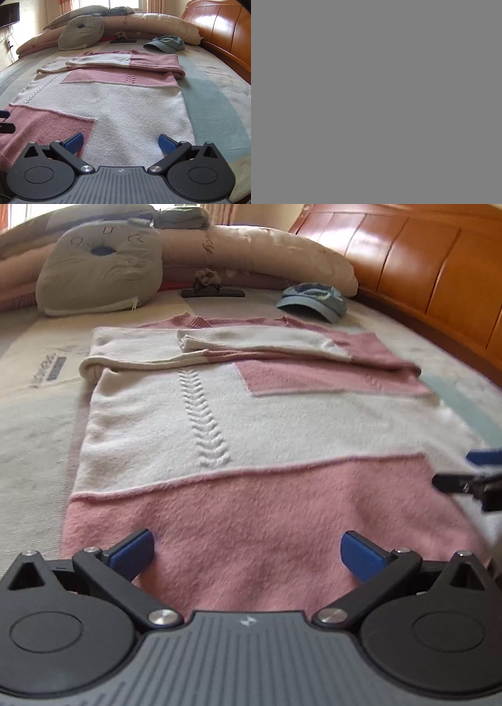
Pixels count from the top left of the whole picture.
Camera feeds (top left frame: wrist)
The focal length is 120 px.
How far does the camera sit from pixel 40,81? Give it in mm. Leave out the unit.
297
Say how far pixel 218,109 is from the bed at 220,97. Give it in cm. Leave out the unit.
5.3
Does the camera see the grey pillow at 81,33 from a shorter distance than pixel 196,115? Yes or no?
no
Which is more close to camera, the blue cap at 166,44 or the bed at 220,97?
bed
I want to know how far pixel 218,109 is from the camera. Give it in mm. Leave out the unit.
173
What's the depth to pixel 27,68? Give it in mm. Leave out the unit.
468
